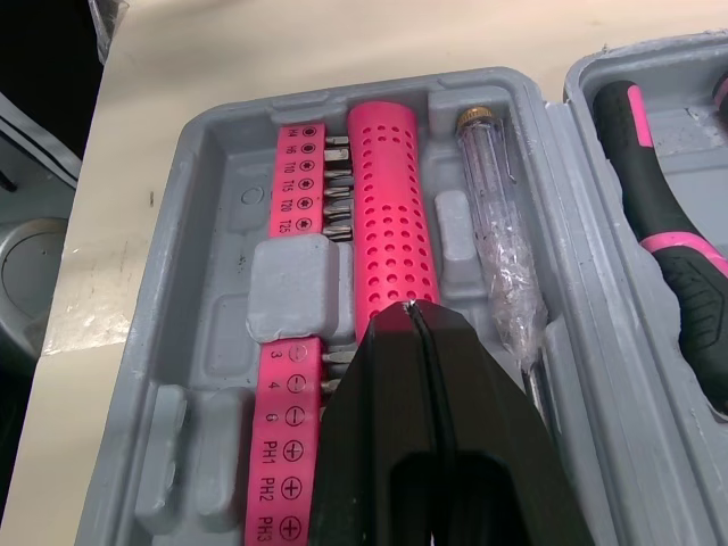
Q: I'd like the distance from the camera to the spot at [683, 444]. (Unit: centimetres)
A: Estimated at 9.3 centimeters.
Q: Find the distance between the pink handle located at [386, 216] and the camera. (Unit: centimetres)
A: I'd say 12.7 centimeters.
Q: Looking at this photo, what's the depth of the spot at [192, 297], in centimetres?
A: Looks like 13.5 centimeters.
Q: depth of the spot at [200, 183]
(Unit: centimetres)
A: The spot at [200, 183] sits about 14.9 centimeters away.
